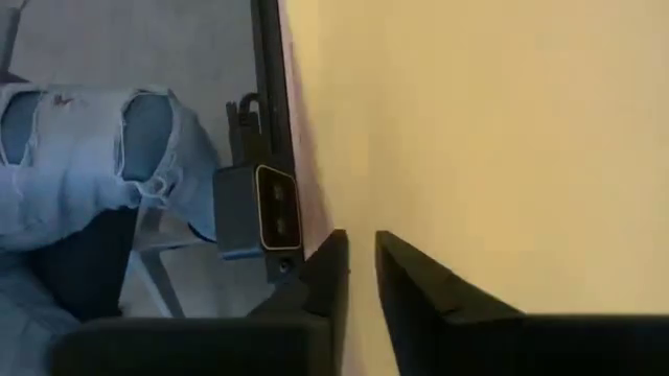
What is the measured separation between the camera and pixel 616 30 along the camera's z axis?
173mm

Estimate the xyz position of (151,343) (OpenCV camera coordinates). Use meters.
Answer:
(-0.019, 0.016, 0.035)

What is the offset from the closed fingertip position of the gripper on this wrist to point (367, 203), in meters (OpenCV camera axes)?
(0.010, -0.011, 0.088)

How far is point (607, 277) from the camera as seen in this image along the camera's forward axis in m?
0.16

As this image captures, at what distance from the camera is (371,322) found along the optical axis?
18.7 centimetres

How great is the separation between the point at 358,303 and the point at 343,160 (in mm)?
83

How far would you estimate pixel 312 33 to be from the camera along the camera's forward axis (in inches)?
8.85

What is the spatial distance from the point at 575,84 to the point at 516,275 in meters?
0.10

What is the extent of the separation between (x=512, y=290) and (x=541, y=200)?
0.158 ft

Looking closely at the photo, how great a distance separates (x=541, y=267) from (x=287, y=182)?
0.14 metres

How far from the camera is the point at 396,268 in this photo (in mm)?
83

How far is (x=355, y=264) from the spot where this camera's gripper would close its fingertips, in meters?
0.09

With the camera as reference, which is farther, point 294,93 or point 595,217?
point 294,93

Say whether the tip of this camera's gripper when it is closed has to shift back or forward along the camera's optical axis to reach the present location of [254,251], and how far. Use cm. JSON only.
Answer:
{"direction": "forward", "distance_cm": 4.6}

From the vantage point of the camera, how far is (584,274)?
0.16 meters

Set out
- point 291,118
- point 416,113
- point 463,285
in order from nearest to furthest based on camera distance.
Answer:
point 463,285, point 416,113, point 291,118

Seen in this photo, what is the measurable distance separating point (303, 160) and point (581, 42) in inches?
6.45

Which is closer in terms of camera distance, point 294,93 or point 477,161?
point 477,161

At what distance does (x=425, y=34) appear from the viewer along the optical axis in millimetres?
202

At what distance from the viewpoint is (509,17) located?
189 mm

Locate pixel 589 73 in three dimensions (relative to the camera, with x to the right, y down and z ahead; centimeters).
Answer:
(13.2, -6.0, 17.4)

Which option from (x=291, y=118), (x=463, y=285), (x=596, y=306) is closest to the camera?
(x=463, y=285)

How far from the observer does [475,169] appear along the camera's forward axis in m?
0.18

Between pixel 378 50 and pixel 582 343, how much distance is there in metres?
0.20

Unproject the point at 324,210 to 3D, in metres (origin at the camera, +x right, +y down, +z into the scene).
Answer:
(-0.005, 0.012, 0.204)

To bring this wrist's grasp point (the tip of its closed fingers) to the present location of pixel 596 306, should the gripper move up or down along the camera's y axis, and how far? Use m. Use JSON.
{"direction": "down", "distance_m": 0.035}
